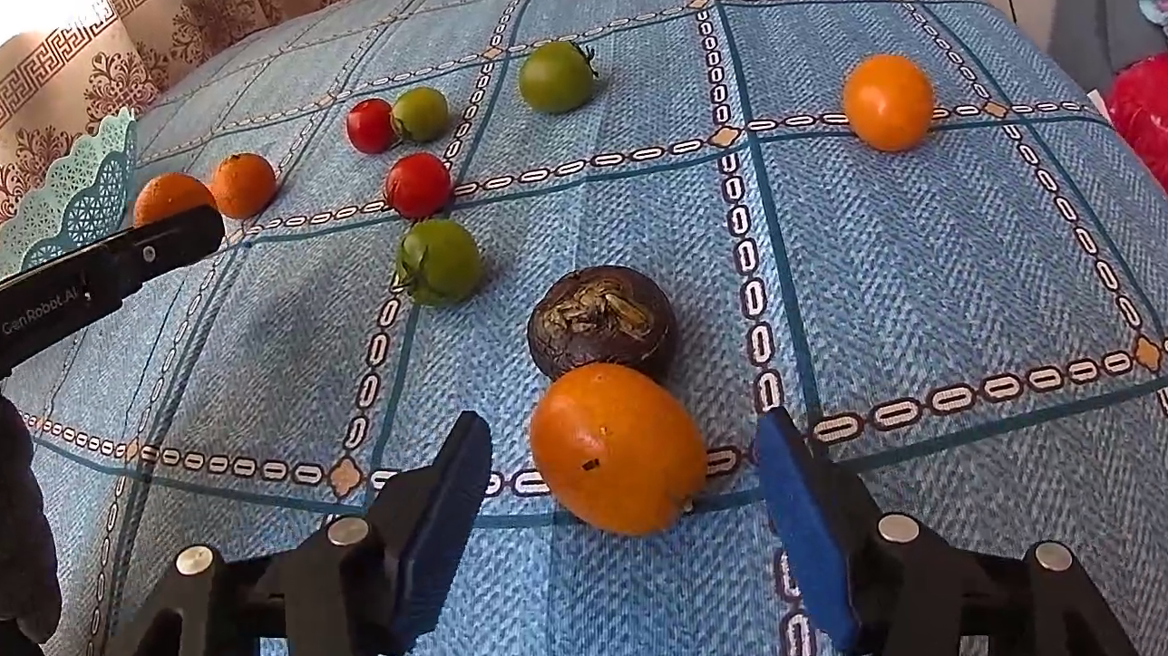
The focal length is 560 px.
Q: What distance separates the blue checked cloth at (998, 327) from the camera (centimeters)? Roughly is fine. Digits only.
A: 13
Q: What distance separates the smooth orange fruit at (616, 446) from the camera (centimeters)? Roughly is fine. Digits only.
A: 11
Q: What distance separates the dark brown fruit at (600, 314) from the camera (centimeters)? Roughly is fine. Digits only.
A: 14
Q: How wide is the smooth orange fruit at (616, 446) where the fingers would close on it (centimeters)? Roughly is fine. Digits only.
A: 4
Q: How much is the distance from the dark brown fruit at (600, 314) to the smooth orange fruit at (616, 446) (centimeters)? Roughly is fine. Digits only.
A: 4
